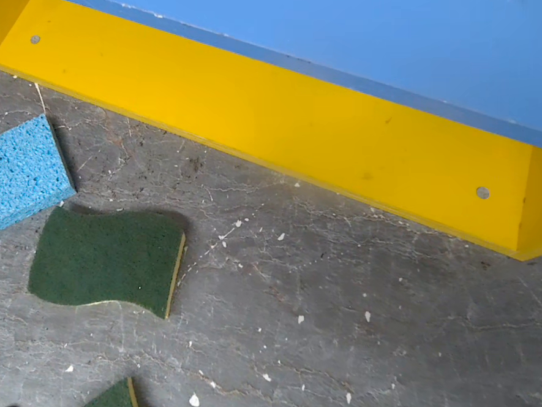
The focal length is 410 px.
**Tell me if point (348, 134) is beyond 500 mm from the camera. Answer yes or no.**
No.

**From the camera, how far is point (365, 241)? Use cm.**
34.9 cm.

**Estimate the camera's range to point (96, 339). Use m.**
0.308 m.

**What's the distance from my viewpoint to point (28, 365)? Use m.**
0.298 m.

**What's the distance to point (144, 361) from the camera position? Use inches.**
12.1 in.

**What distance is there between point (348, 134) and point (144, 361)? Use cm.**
24.0 cm.

